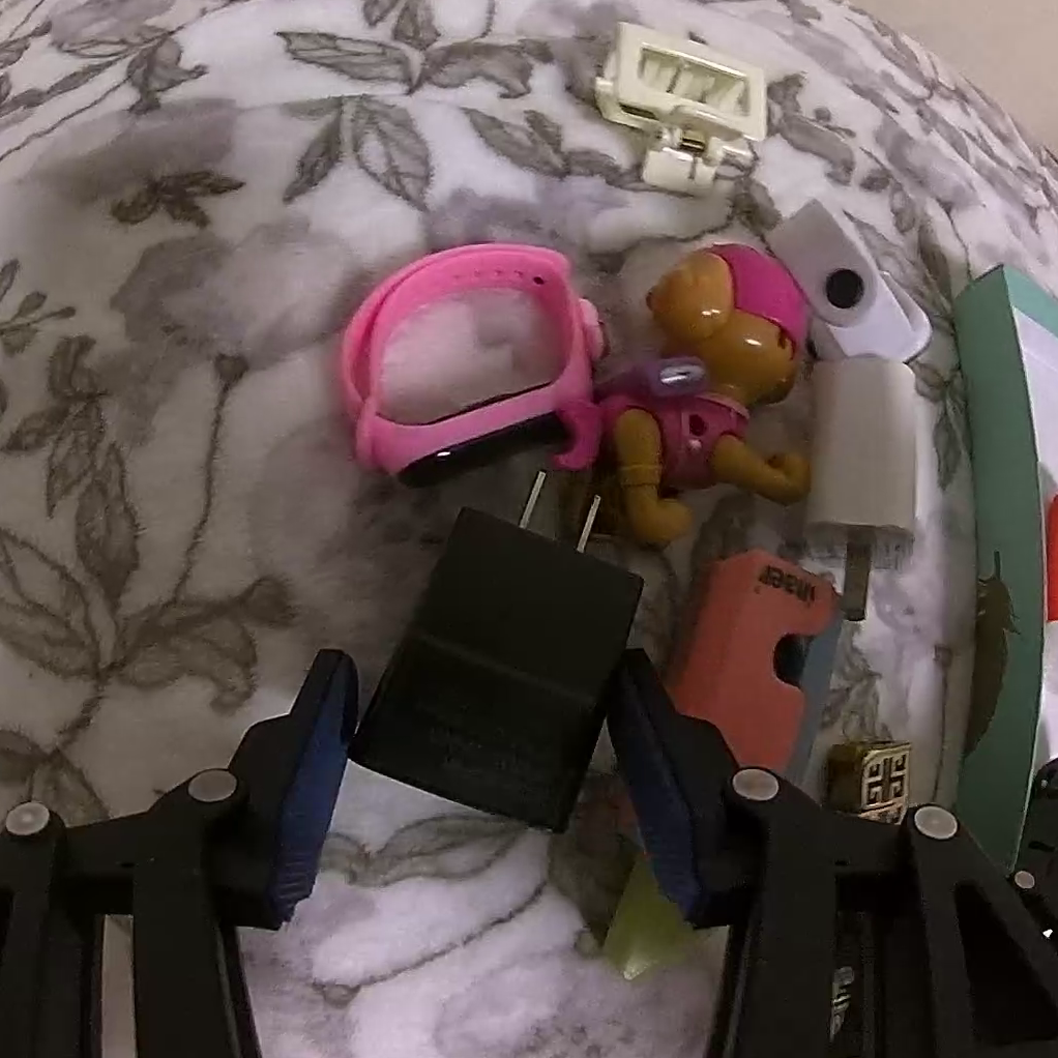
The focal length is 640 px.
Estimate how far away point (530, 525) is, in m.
0.143
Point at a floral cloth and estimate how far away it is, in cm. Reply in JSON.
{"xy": [9, 508], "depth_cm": 12.5}
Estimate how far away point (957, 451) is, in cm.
17.0
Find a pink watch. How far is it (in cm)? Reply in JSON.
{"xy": [550, 415], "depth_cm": 13.1}
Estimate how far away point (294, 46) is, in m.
0.169
